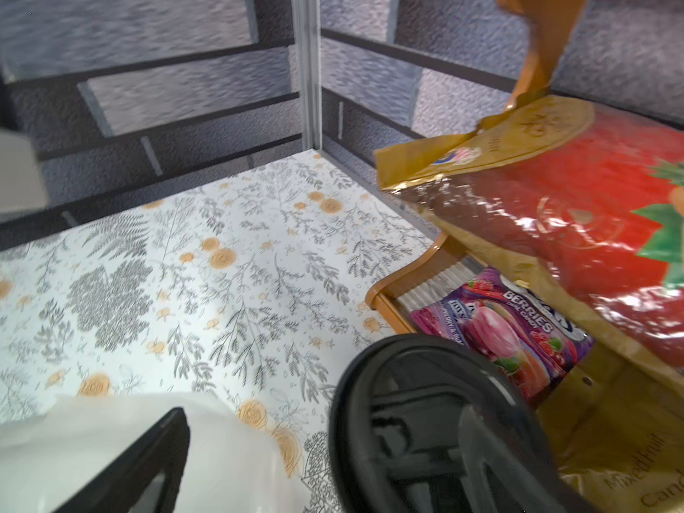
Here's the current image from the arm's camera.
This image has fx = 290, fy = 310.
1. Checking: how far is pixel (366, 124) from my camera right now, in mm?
About 546 millimetres.
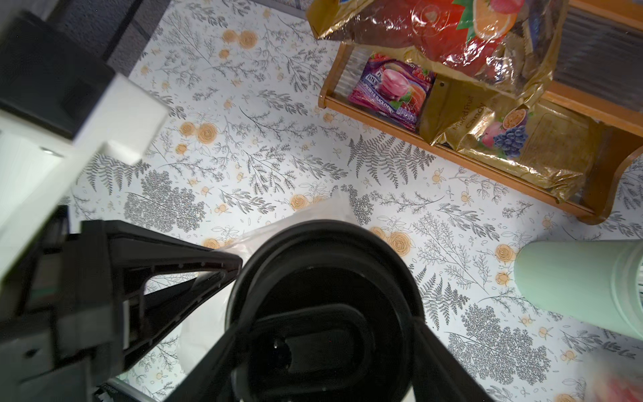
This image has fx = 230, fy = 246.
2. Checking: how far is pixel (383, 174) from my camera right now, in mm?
About 409 millimetres.
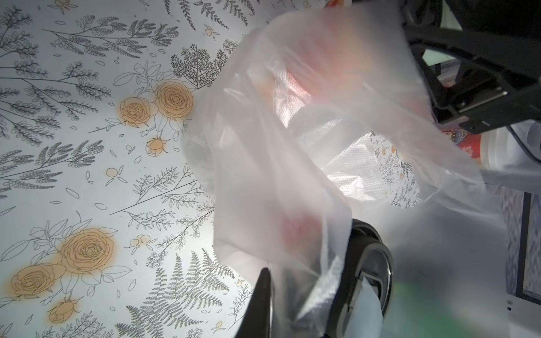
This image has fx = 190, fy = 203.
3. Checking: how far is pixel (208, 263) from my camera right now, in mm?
About 257 millimetres.
